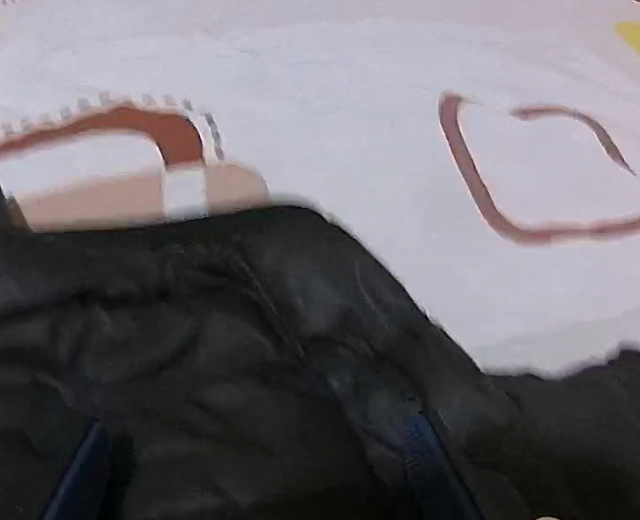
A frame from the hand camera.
Going by depth from the camera, is the surface at x=530, y=241 the nearer one relative to the surface at x=448, y=36? True or false? true
How far back from the lens is the surface at x=291, y=256? I need it in millimetres. approximately 178 millimeters
Work out how far the surface at x=144, y=22 is from the camera's viewpoint. I need it in millimetres. approximately 380 millimeters
How far from the camera would you say the surface at x=164, y=335 is? I need it in millimetres. approximately 161 millimeters
Tell me which of the surface at x=585, y=300 and the surface at x=189, y=505 is more distant from the lens. the surface at x=585, y=300
